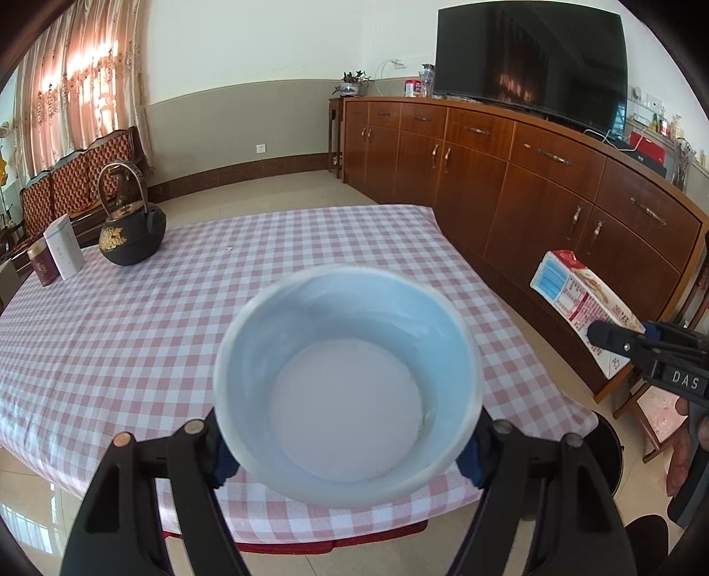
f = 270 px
[request] Tell me the distance from the viewpoint to point (x=463, y=239). [metres]
[reply] ~1.17 m
[request] Tell me the distance from the viewpoint to point (x=257, y=204). [metres]
[reply] ~1.81 m
[request] Tell me the distance from the viewpoint to point (x=561, y=373). [metres]
[reply] ~0.74 m
[request] Tell me the distance from the viewpoint to point (x=128, y=251). [metres]
[reply] ~0.35 m
[request] Tell me the distance from the viewpoint to point (x=246, y=99). [metres]
[reply] ~1.80 m
[request] Tell me the distance from the viewpoint to point (x=258, y=149). [metres]
[reply] ~2.17 m
